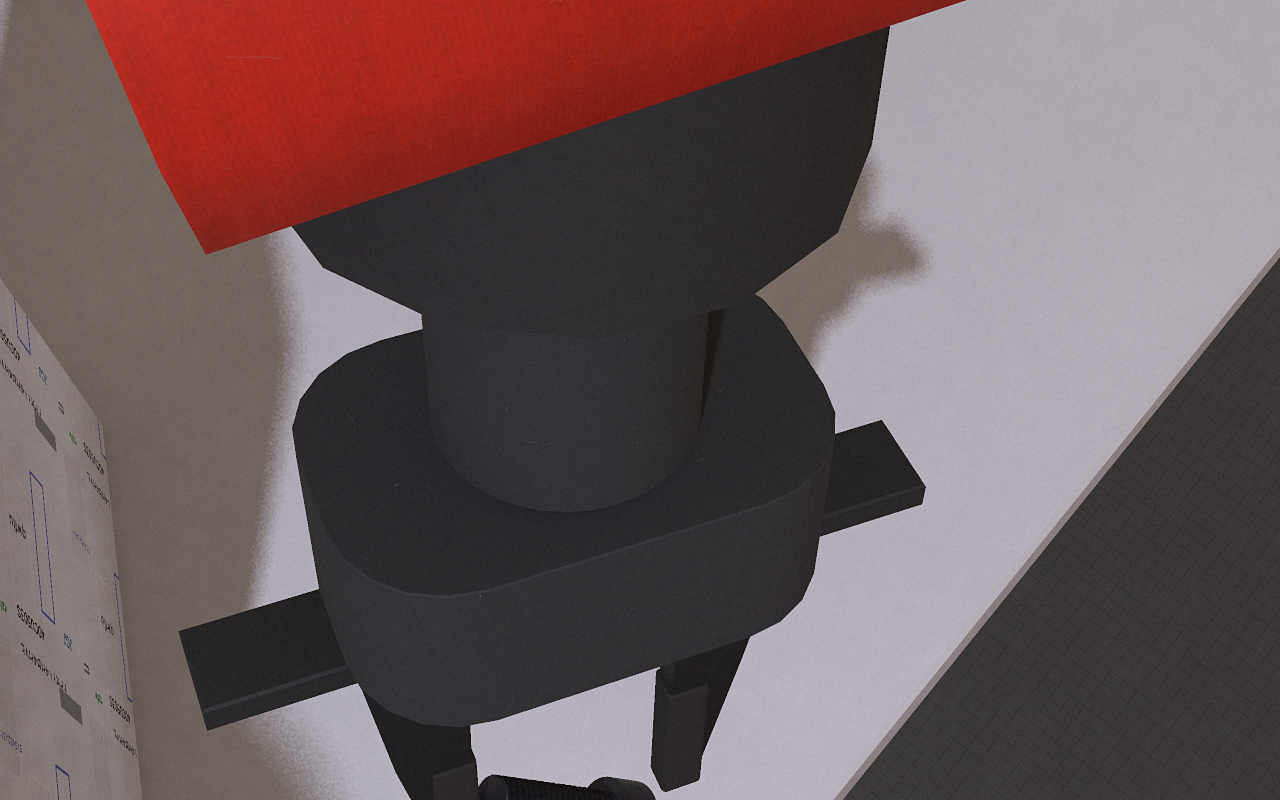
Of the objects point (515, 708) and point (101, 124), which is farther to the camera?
point (101, 124)

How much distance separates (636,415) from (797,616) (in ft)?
0.93

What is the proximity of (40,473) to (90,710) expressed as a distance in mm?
63

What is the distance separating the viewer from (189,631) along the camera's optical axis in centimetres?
30.5

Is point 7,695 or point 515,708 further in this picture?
point 7,695

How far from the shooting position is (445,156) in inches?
7.37

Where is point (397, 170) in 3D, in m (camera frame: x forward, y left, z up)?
(0.186, 0.024, 0.023)

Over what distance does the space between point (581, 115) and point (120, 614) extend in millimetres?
386

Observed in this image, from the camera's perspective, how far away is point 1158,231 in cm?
58.7

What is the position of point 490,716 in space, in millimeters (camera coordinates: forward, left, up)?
(293, 24, -50)

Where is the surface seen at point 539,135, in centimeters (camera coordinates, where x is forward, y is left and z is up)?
(19.1, 1.0, 2.7)

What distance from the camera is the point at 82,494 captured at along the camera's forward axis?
20.47 inches

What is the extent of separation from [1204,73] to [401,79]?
498 mm

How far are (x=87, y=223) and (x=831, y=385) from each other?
0.805ft

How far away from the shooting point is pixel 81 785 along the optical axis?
455mm

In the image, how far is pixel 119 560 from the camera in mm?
547

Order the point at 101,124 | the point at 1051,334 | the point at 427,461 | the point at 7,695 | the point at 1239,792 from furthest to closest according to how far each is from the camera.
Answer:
1. the point at 1239,792
2. the point at 101,124
3. the point at 1051,334
4. the point at 7,695
5. the point at 427,461

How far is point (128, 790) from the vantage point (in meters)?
0.50

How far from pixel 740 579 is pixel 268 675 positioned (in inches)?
3.09

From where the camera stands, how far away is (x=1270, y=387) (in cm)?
151.6

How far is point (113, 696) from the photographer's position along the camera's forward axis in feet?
1.66

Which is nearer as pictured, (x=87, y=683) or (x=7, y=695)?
(x=7, y=695)

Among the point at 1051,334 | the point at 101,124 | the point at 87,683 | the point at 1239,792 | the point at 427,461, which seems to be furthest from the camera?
the point at 1239,792
